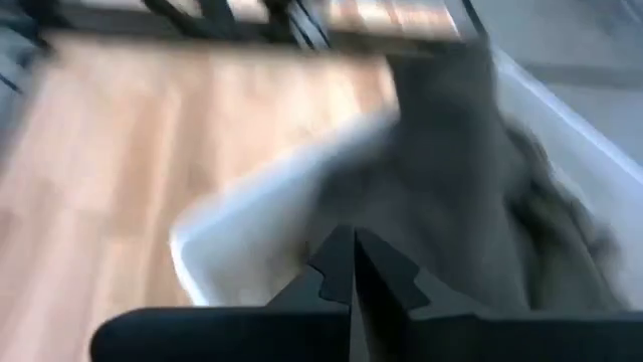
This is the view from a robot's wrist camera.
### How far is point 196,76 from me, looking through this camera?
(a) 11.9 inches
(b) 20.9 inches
b

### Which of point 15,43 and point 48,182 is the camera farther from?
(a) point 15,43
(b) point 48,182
a

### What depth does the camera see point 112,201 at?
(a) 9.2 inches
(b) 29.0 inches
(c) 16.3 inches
c

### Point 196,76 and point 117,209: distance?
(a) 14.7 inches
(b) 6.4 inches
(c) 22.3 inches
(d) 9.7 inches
d

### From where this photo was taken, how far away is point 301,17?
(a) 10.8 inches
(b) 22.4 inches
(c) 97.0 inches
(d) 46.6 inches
b

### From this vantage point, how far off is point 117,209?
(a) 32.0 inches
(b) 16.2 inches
b

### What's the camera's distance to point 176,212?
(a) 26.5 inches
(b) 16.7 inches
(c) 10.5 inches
b

